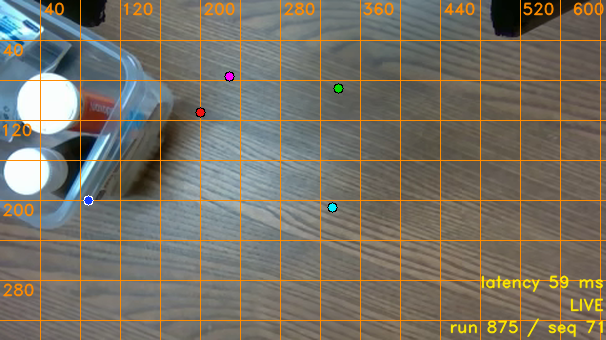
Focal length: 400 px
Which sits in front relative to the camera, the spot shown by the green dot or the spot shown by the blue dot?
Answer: spot shown by the blue dot
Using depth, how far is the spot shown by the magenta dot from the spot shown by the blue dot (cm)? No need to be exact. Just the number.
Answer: 16
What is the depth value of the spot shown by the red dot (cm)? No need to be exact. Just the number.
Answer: 36
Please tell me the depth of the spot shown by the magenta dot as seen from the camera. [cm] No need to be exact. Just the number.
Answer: 36
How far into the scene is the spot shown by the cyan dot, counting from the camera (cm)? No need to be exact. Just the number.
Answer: 35
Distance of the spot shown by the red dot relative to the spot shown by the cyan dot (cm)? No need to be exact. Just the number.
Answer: 14
